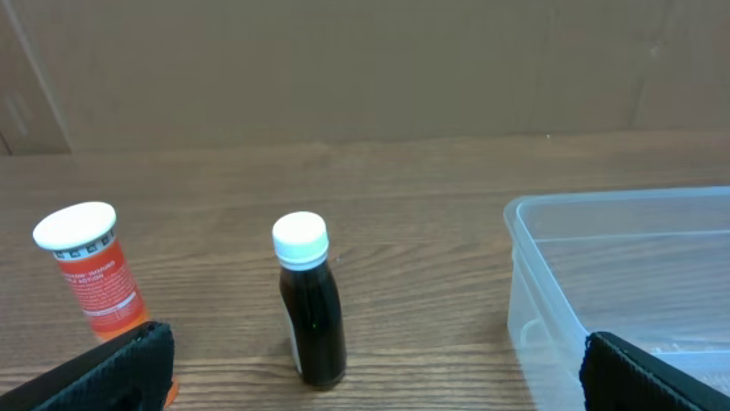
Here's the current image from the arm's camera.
[request] To grasp the dark bottle, what opening width is needed, in cm? Roughly is fine. Format: JSON
[reply] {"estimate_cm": 3}
